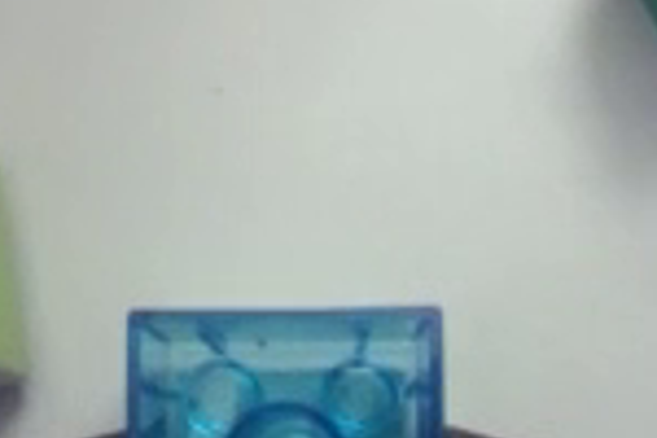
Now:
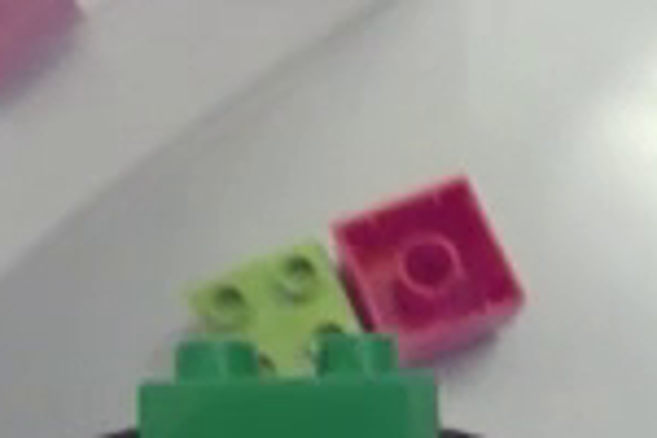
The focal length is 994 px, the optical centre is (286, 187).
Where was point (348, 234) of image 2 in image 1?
out of view
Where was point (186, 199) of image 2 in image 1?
out of view
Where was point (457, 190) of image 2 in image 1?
out of view
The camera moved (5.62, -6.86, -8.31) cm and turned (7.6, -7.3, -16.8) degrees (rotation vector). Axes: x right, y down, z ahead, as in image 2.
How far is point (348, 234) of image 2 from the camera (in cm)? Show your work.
Same point in image 1: out of view, so can't triangulate
Estimated depth ≈ 21.4 cm
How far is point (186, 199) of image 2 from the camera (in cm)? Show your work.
Same point in image 1: out of view, so can't triangulate
Estimated depth ≈ 24.3 cm
